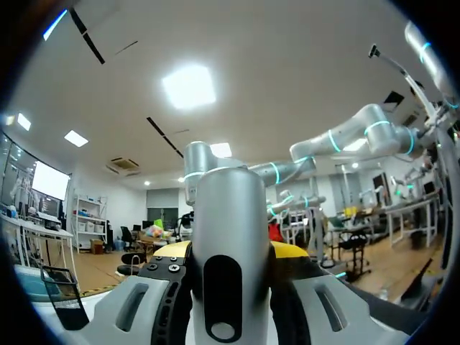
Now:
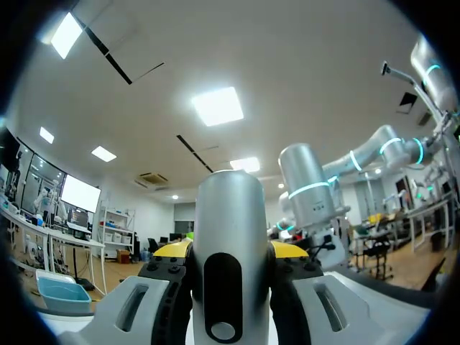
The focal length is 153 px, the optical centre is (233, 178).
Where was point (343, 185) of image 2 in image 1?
[318, 176]
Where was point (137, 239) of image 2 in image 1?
[110, 228]
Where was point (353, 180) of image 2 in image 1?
[328, 171]
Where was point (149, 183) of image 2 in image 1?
[120, 169]
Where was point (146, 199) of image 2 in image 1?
[119, 185]
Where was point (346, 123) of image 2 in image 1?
[325, 114]
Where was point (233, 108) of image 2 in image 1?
[205, 90]
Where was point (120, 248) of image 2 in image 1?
[93, 238]
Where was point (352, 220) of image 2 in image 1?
[327, 211]
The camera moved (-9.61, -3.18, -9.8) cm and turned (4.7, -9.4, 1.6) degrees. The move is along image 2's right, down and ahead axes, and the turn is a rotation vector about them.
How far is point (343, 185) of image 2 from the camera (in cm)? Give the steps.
Match in image 1: (318, 176)
Lens distortion: too large to triangulate
Depth ≈ 479.9 cm
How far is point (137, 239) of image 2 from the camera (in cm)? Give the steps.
Match in image 1: (110, 228)
Lens distortion: too large to triangulate
Depth ≈ 408.2 cm
